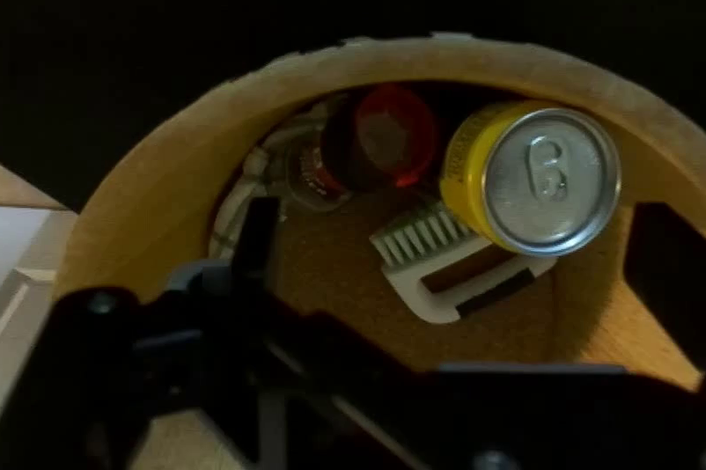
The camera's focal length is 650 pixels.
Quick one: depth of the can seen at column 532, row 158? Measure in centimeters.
Around 22.8cm

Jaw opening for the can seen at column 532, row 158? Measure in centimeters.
Around 6.4cm

